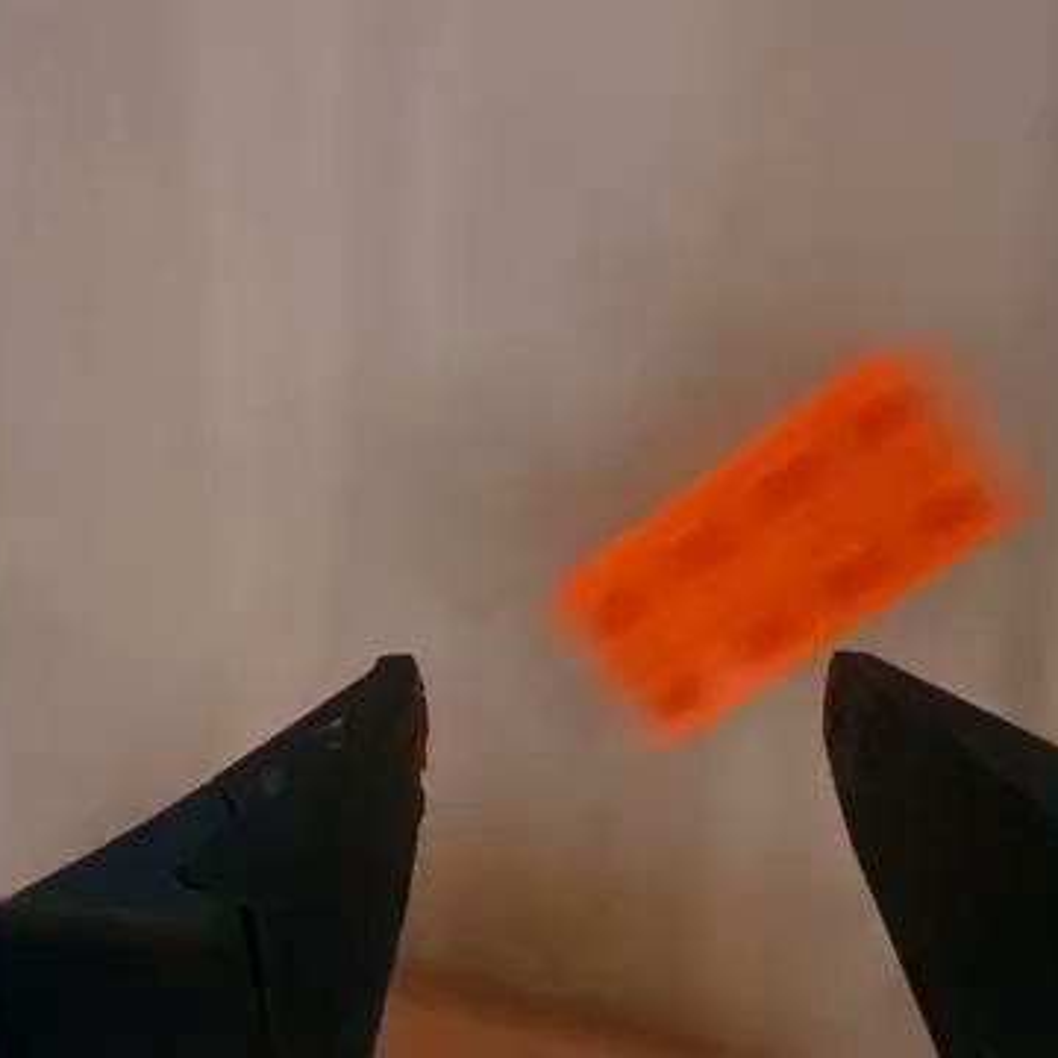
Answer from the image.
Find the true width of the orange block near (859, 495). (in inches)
approximately 1.2 in

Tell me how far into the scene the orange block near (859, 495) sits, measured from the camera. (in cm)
approximately 13.7 cm

